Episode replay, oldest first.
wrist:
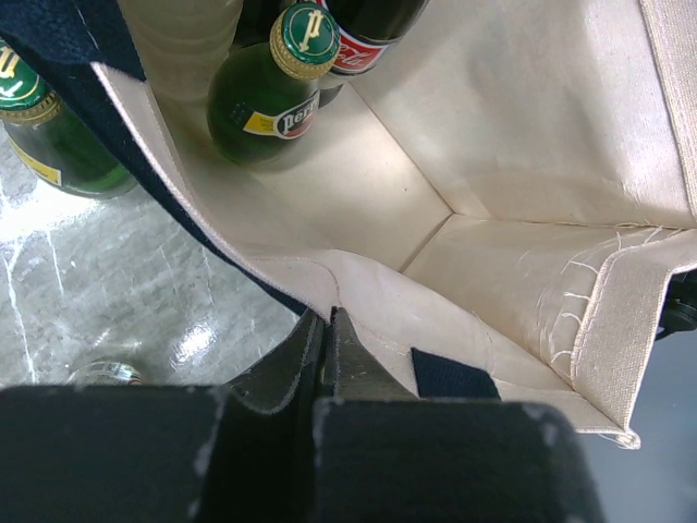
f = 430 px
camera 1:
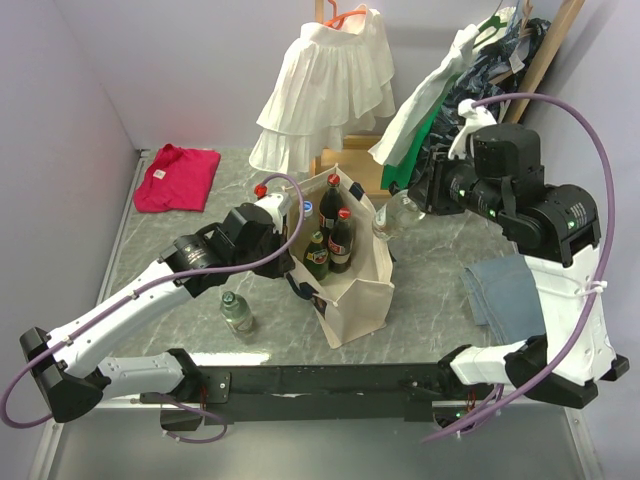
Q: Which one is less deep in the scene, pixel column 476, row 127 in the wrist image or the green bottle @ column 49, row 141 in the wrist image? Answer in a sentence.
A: Of pixel column 476, row 127 in the wrist image and the green bottle @ column 49, row 141 in the wrist image, nearest the camera position is the green bottle @ column 49, row 141 in the wrist image.
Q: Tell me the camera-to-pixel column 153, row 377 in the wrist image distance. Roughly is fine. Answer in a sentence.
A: Pixel column 153, row 377 in the wrist image lies at roughly 34 cm from the camera.
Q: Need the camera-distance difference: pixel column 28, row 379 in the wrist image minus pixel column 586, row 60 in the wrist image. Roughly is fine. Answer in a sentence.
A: The extra depth of pixel column 28, row 379 in the wrist image over pixel column 586, row 60 in the wrist image is 10 cm.
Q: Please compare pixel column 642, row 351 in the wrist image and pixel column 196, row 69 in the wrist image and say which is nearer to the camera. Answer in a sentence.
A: When pixel column 642, row 351 in the wrist image and pixel column 196, row 69 in the wrist image are compared by distance to the camera, the closer is pixel column 642, row 351 in the wrist image.
